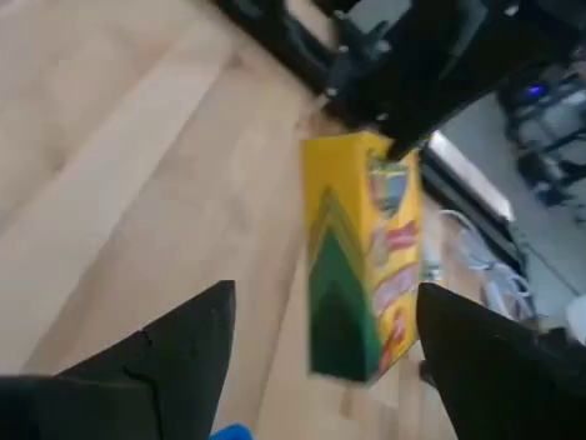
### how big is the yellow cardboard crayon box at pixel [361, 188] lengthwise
93 mm

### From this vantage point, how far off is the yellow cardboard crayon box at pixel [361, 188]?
152 mm

